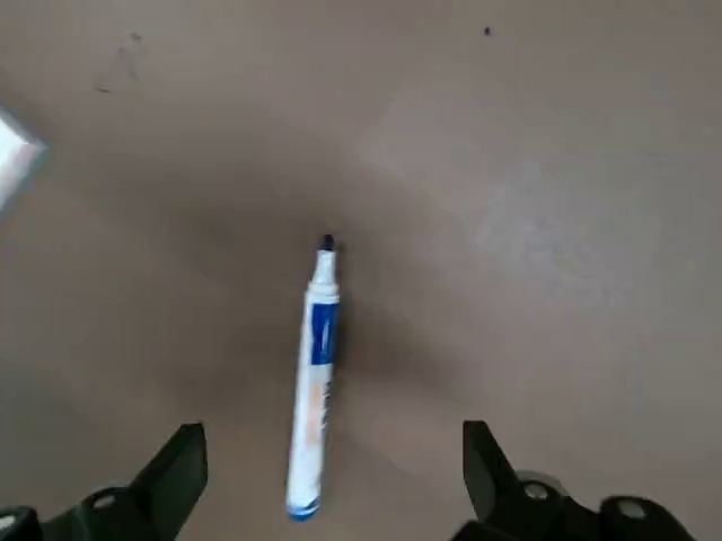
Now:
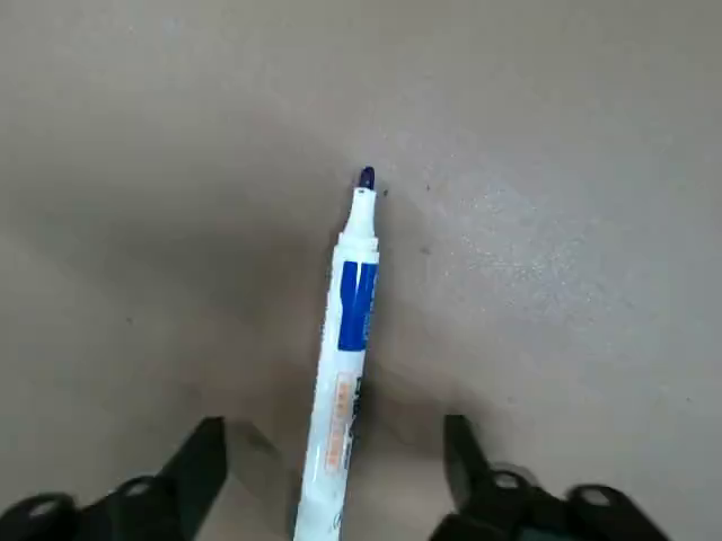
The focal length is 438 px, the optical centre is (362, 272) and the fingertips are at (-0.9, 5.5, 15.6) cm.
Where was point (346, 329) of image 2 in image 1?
[317, 351]
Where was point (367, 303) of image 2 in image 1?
[332, 332]
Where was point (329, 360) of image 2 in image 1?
[306, 371]
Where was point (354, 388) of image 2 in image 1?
[325, 389]
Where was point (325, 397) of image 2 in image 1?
[303, 396]
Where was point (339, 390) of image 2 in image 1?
[313, 392]
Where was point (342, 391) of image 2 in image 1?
[316, 392]
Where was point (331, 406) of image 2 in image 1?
[308, 403]
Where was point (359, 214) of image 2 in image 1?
[322, 269]
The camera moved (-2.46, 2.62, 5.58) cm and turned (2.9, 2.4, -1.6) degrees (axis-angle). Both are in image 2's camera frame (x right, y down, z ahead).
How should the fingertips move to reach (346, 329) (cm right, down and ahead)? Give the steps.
Same point in image 1: (317, 351)
Lens distortion: small
With the camera's turn undone = (317, 351) rotated by (-2.9, -2.4, 1.6) degrees = (295, 373)
Disparity in x = 295 - 346 = -51 px
Pixels from centre = 295 - 362 = -67 px
Depth = (focal length * move right - pixels from centre * move ahead) / disparity = (438 * (-2.46) - (-67) * 5.58) / (-51) = (-1077.48 - (-373.86)) / (-51) = -703.62 / (-51) = 13.8 cm
Right of the camera = (x - centre x) * depth / focal length = (346 - 362) * 13.8 / 438 = -0.5 cm
Down from the camera = (y - centre y) * depth / focal length = (329 - 272) * 13.8 / 438 = 1.8 cm
Offset = (right, down, depth) - fingertips = (-0.5, 1.8, 13.8) - (-0.9, 5.5, 15.6) = (0.4, -3.7, -1.8) cm
Would the fingertips close on that exact spot? no
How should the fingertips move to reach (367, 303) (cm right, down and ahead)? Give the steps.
Same point in image 1: (332, 332)
Lens distortion: small
With the camera's turn undone = (332, 332) rotated by (-2.9, -2.4, 1.6) degrees = (311, 354)
Disparity in x = 311 - 367 = -56 px
Pixels from centre = 311 - 362 = -51 px
Depth = (focal length * move right - pixels from centre * move ahead) / disparity = (438 * (-2.46) - (-51) * 5.58) / (-56) = (-1077.48 - (-284.58)) / (-56) = -792.9 / (-56) = 14.2 cm
Right of the camera = (x - centre x) * depth / focal length = (367 - 362) * 14.2 / 438 = 0.2 cm
Down from the camera = (y - centre y) * depth / focal length = (303 - 272) * 14.2 / 438 = 1.0 cm
Offset = (right, down, depth) - fingertips = (0.2, 1.0, 14.2) - (-0.9, 5.5, 15.6) = (1.1, -4.5, -1.4) cm
Would the fingertips close on that exact spot? no
